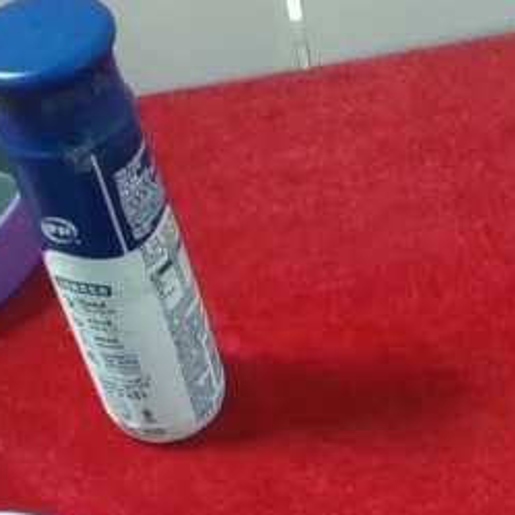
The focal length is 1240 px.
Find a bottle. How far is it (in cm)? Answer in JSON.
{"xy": [102, 226], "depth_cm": 42.1}
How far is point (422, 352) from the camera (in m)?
0.519
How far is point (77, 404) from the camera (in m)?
0.529
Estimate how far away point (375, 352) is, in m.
0.523
